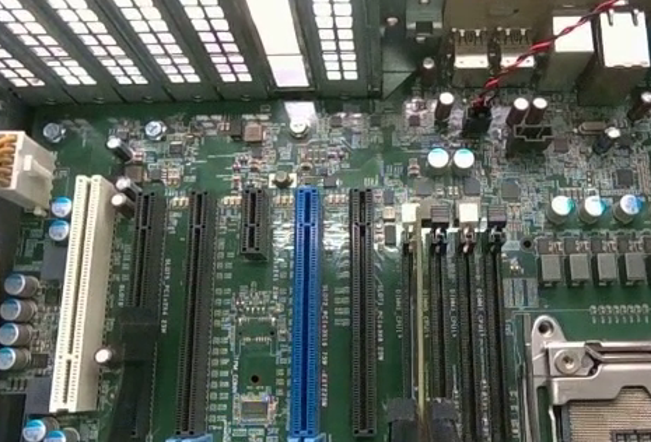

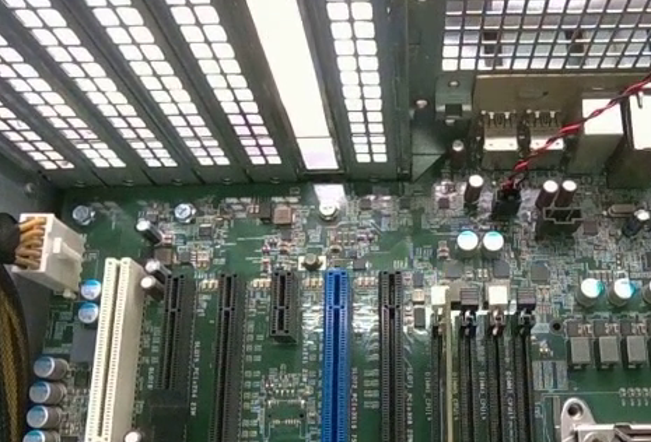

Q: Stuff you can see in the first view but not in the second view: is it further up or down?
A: down
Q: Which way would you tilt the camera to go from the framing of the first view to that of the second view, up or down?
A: up
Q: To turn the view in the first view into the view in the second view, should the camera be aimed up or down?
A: up
